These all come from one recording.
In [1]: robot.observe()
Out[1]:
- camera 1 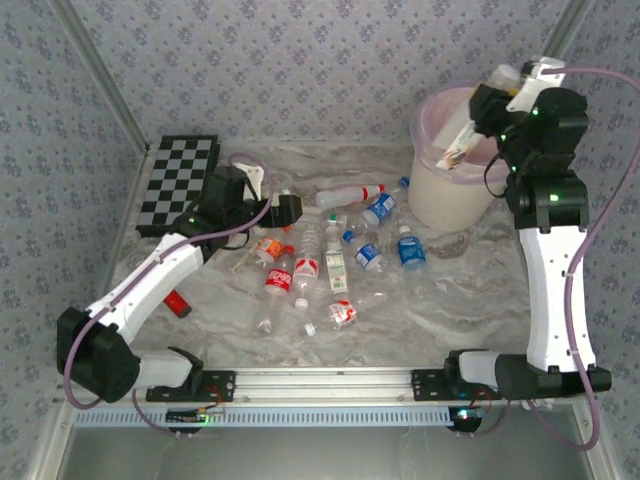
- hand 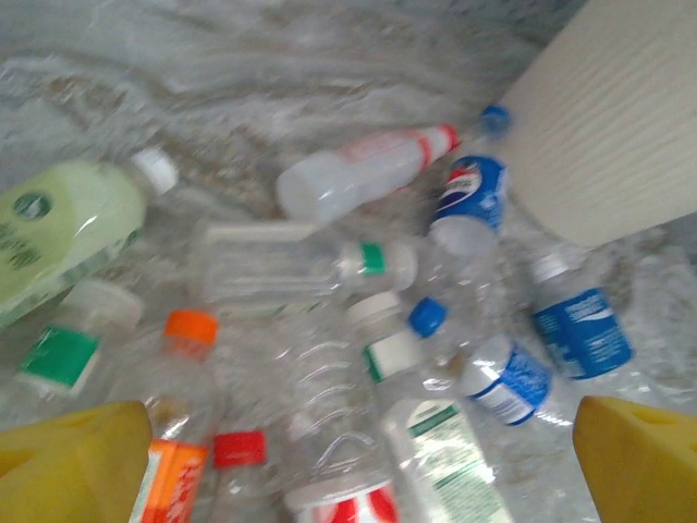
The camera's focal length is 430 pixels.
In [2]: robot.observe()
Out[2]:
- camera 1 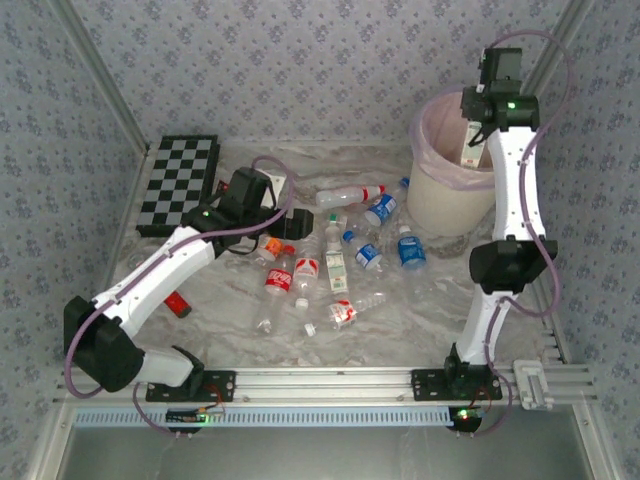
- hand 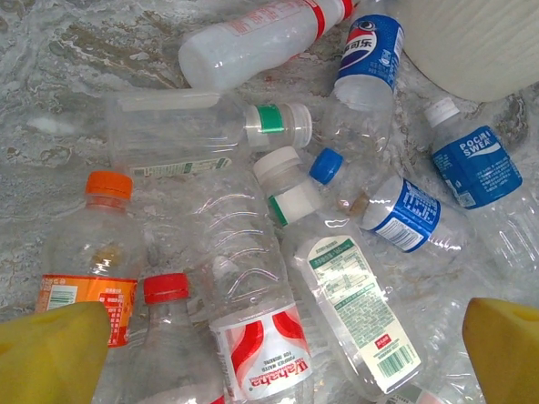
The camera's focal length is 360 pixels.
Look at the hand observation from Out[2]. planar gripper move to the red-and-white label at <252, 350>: 0.8 inches to the left, 4.9 inches down
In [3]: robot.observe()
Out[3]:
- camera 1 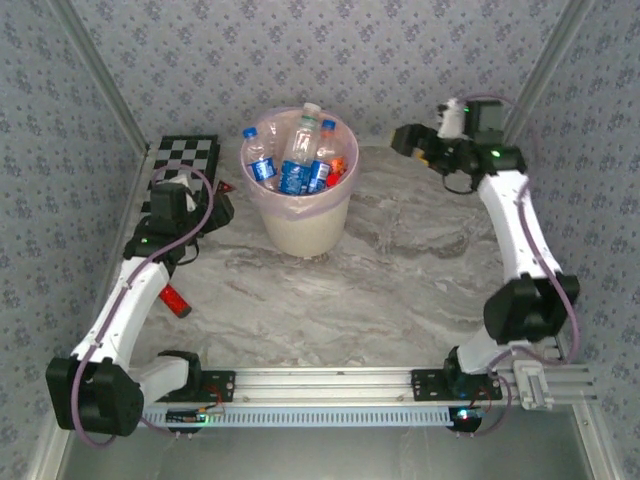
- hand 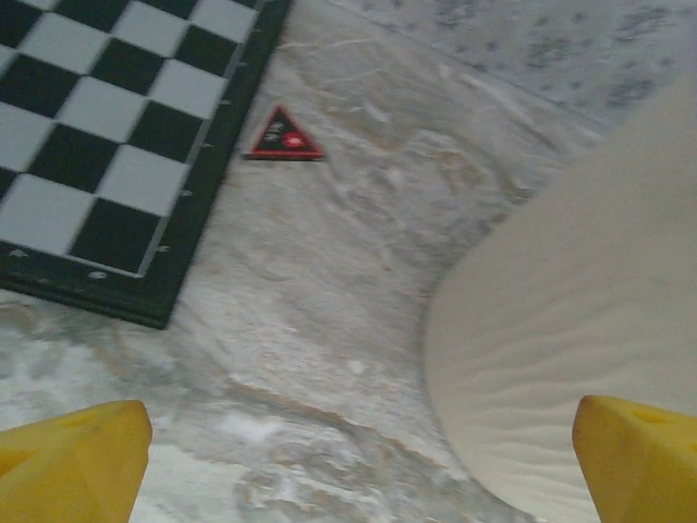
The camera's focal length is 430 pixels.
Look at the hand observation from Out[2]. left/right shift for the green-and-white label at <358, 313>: 2.2 inches to the right
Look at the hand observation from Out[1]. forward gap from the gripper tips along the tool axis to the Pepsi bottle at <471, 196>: 11.5 inches
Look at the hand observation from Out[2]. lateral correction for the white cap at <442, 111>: right
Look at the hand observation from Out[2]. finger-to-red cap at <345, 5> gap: 14.7 inches
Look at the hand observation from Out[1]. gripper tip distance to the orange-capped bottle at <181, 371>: 7.2 inches
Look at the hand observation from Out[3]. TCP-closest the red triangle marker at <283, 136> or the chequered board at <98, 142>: the chequered board
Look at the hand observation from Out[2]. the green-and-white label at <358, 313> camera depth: 10.5 inches
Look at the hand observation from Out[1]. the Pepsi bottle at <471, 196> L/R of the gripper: right
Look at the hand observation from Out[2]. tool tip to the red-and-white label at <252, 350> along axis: 3.7 inches
